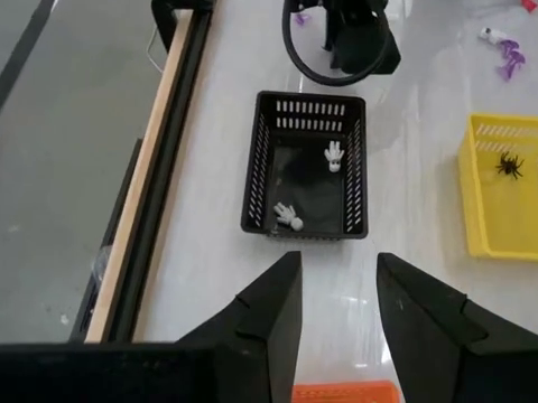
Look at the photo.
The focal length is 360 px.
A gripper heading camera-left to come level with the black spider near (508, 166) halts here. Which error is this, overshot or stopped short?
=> overshot
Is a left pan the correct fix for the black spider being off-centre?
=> no
